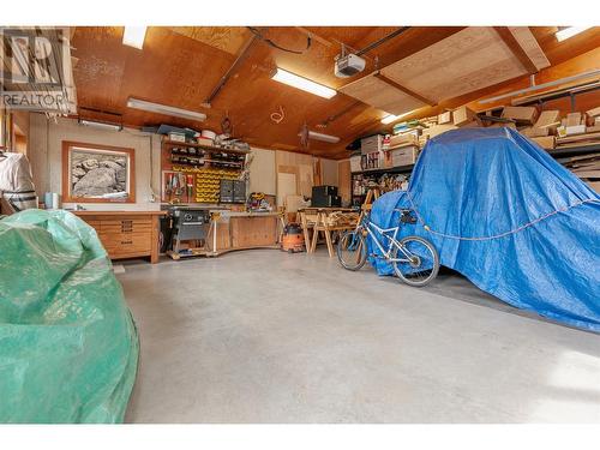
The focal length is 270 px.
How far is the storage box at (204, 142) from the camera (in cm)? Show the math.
Edges: (197, 140), (213, 143)
Actual size ≈ 35.6 cm
Size in the image = √((213 - 197)² + (143 - 140)²) = 16 px
Distance from the camera = focal length · actual size / size in the image = 270 · 35.6 / 16 = 600.8 cm
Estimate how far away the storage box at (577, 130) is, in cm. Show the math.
Edges: (565, 131), (586, 128)
Actual size ≈ 30.6 cm
Size in the image = √((586 - 565)² + (131 - 128)²) = 21 px
Distance from the camera = focal length · actual size / size in the image = 270 · 30.6 / 21 = 393.4 cm
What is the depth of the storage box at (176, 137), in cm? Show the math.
Edges: (168, 135), (185, 138)
Actual size ≈ 35.8 cm
Size in the image = √((185 - 168)² + (138 - 135)²) = 17 px
Distance from the camera = focal length · actual size / size in the image = 270 · 35.8 / 17 = 568.6 cm
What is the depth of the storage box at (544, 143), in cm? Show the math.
Edges: (530, 138), (555, 138)
Actual size ≈ 38.2 cm
Size in the image = 555 - 530 = 25 px
Distance from the camera = focal length · actual size / size in the image = 270 · 38.2 / 25 = 412.6 cm
